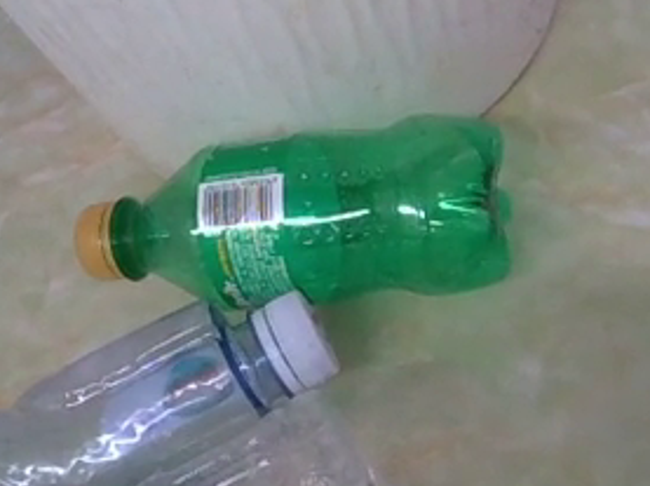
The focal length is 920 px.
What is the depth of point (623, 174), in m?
0.336
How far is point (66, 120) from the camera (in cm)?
45.4
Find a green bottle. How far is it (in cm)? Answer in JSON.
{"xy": [339, 214], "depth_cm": 29.9}
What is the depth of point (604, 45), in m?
0.370
